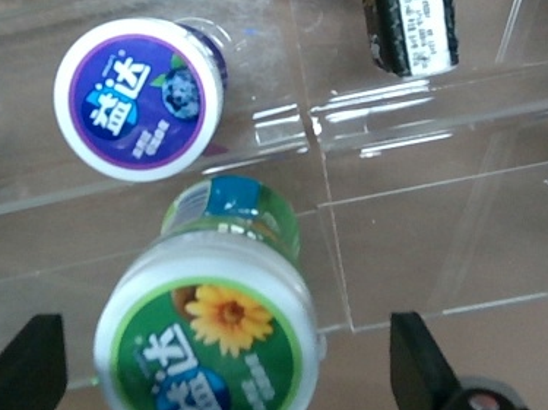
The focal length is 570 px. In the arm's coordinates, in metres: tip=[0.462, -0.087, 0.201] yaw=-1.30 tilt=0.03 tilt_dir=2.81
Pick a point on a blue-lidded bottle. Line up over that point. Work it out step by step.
Blue-lidded bottle: at (141, 97)
Where the gripper would land: (232, 319)
Gap right in the picture ≈ -0.031 m
Gap up in the picture ≈ 0.059 m
Picture right, in the arm's axes = (cos(yaw), sin(yaw)) = (cos(-1.30), sin(-1.30)) = (0.267, -0.964)
Picture up, in the arm's axes = (-sin(yaw), cos(yaw)) = (0.964, 0.267)
Move = gap right × picture right + gap up × picture up = -0.031 × (0.267, -0.964) + 0.059 × (0.964, 0.267) = (0.049, 0.046) m
Goal = tip + move = (0.462, -0.087) + (0.049, 0.046) = (0.511, -0.041) m
Length of the move = √(0.049² + 0.046²) = 0.067 m
Lined up before the move (within 0.02 m)? 0.067 ≥ 0.02, so no
